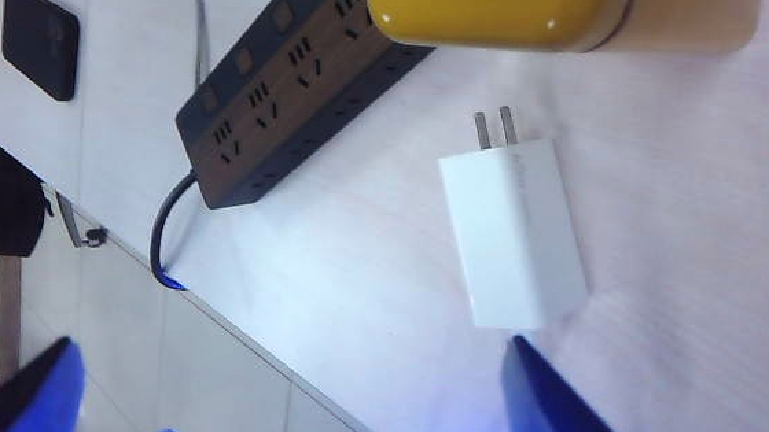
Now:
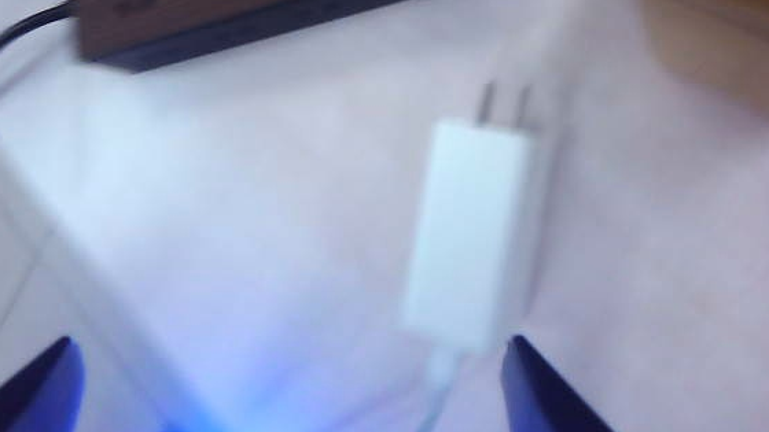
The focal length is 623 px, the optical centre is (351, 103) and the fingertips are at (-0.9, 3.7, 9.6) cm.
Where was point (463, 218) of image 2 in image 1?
[481, 228]
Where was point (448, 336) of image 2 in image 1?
[513, 327]
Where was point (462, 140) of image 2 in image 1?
[458, 168]
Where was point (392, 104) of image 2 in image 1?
[428, 157]
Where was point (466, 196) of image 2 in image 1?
[476, 210]
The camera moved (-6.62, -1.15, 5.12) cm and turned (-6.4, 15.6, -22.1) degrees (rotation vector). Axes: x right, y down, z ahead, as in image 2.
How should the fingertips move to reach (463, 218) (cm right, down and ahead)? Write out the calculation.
Same point in image 1: (481, 228)
Lens distortion: small
Corrected for the turn = (481, 228) rotated by (6.4, -15.6, 22.1) degrees = (271, 164)
Disparity in x = 271 - 463 = -192 px
Pixels from centre = 271 - 351 = -80 px
Depth = (focal length × move right - pixels from centre × move ahead) / disparity = (623 × (-6.62) - (-80) × 5.12) / (-192) = (-4124.26 - (-409.6)) / (-192) = -3714.66 / (-192) = 19.3 cm
Right of the camera = (x - centre x) × depth / focal length = (463 - 351) × 19.3 / 623 = 3.5 cm
Down from the camera = (y - centre y) × depth / focal length = (218 - 103) × 19.3 / 623 = 3.6 cm
Offset = (right, down, depth) - fingertips = (3.5, 3.6, 19.3) - (-0.9, 3.7, 9.6) = (4.4, -0.1, 9.7) cm
Would the fingertips close on that exact spot? no
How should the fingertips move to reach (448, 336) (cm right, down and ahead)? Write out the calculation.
Same point in image 1: (513, 327)
Lens distortion: small
Corrected for the turn = (513, 327) rotated by (6.4, -15.6, 22.1) degrees = (263, 260)
Disparity in x = 263 - 448 = -185 px
Pixels from centre = 263 - 351 = -88 px
Depth = (focal length × move right - pixels from centre × move ahead) / disparity = (623 × (-6.62) - (-88) × 5.12) / (-185) = (-4124.26 - (-450.56)) / (-185) = -3673.7 / (-185) = 19.9 cm
Right of the camera = (x - centre x) × depth / focal length = (448 - 351) × 19.9 / 623 = 3.1 cm
Down from the camera = (y - centre y) × depth / focal length = (336 - 103) × 19.9 / 623 = 7.4 cm
Offset = (right, down, depth) - fingertips = (3.1, 7.4, 19.9) - (-0.9, 3.7, 9.6) = (4.0, 3.7, 10.3) cm
Would the fingertips close on that exact spot? no
